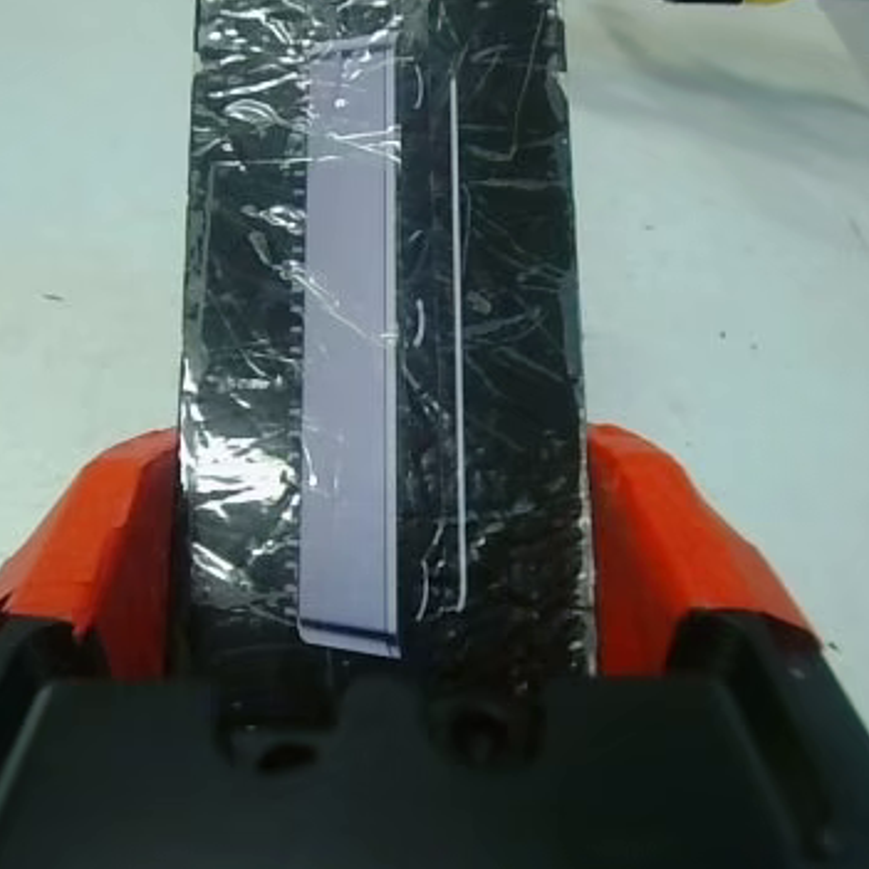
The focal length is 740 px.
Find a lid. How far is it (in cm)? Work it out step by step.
Location: (377, 263)
Opposite edges: (181, 335), (580, 335)
Apparent size = 580 - 181 = 399 px
True size ~ 6.0 cm
Distance = focal length * true size / apparent size = 740 * 6.0 / 399 = 11.1 cm
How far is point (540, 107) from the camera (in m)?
0.118
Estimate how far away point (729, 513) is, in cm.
18.1
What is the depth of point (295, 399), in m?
0.109
